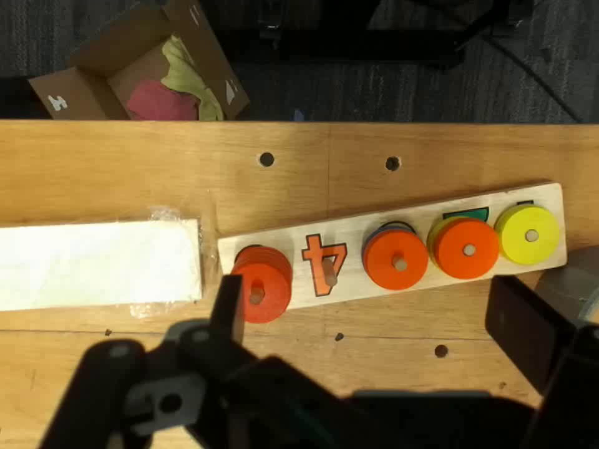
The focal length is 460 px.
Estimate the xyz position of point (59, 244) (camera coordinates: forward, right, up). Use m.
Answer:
(0.276, -0.147, -0.012)

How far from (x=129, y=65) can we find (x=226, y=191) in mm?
1014

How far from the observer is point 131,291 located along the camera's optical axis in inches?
11.20

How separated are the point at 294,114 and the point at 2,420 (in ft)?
3.327

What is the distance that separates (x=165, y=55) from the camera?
3.737ft

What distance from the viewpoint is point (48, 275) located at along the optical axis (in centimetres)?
27.8

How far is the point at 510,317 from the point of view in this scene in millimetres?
150

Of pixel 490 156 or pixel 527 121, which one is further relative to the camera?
pixel 527 121

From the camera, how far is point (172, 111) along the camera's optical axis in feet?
3.815

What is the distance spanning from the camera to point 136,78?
116.0 centimetres

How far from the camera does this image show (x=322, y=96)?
3.961 feet

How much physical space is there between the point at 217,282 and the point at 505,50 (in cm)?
115.7

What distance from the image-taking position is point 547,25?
117.4 centimetres

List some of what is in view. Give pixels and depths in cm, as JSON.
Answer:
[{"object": "wooden toy", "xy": [399, 255], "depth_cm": 26.6}]

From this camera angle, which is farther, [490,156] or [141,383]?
[490,156]

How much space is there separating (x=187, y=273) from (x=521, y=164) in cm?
21.9

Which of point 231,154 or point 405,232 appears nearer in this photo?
point 405,232

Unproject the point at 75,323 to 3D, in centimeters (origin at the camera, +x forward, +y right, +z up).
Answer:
(31.1, -15.5, -6.8)
